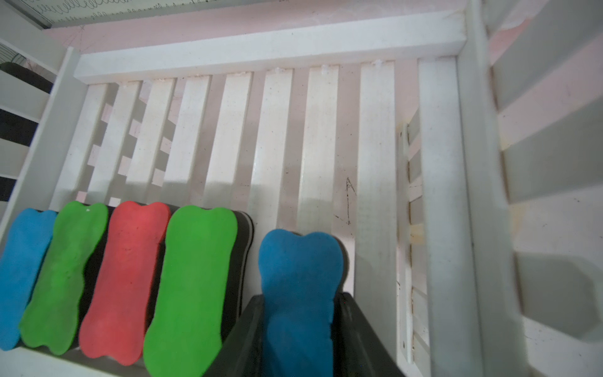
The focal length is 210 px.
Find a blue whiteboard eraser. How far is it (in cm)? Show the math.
Position in the image: (299, 261)
Edges: (263, 303), (334, 303)
Apparent size = 334 - 263 = 71 px
True size ≈ 2.9 cm
Depth = focal length · true size / apparent size = 210 · 2.9 / 71 = 8.6 cm
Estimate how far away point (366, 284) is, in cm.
10.1
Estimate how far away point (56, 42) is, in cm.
16.1
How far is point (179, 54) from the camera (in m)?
0.149
